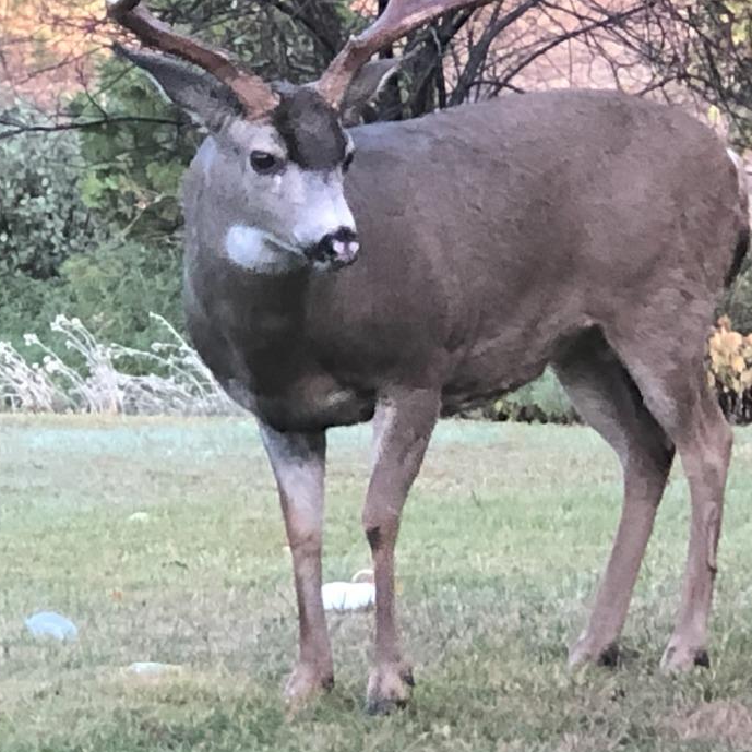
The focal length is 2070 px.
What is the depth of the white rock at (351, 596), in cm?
745.3
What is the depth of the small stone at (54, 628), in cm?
690.0
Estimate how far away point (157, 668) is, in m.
6.238
